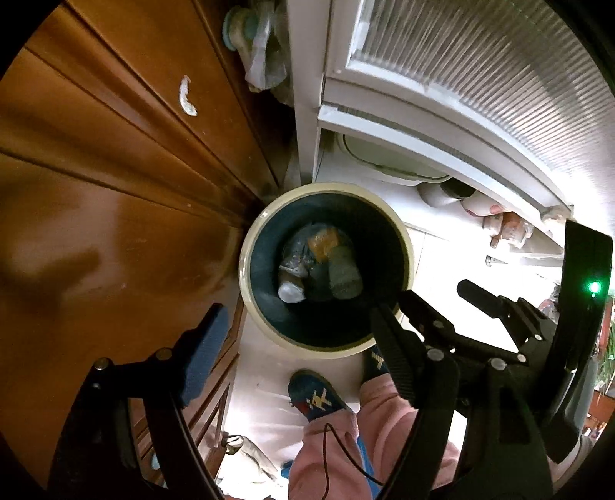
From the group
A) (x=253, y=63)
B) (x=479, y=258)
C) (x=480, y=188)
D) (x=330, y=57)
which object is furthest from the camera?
(x=479, y=258)

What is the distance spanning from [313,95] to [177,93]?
87 mm

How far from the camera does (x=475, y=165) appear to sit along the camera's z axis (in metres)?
0.141

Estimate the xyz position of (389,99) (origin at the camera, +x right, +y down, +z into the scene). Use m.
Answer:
(0.057, -0.092, 0.123)

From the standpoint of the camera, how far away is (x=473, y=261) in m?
0.509

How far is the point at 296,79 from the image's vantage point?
0.394 feet

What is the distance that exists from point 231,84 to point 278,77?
0.035 m

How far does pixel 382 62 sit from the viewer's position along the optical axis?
0.322 feet

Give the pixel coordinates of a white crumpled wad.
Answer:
(290,293)

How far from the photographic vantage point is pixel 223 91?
0.131 meters

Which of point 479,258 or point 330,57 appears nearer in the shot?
point 330,57

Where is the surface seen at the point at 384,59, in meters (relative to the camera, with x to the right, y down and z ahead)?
(0.046, -0.101, 0.096)

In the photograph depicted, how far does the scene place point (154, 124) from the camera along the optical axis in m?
0.088

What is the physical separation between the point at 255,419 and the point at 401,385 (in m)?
0.683

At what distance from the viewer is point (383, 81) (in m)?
0.111

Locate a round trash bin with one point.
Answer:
(326, 265)

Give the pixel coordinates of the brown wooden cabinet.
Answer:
[95,192]

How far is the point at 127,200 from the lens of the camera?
0.092 metres

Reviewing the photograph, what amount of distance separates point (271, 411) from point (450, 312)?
1.837 feet
